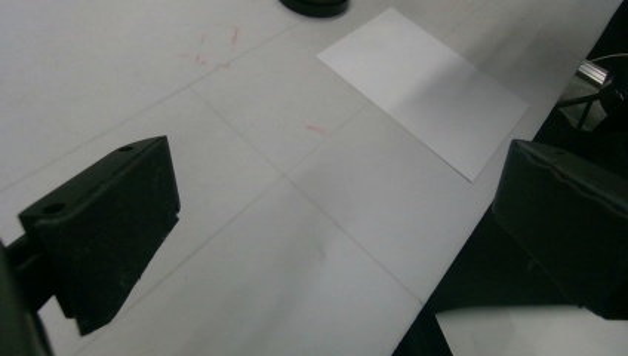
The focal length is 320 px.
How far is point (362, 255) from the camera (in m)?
0.182
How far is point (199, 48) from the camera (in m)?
0.234
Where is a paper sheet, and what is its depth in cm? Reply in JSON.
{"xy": [427, 89], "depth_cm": 25.3}
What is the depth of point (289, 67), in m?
0.240
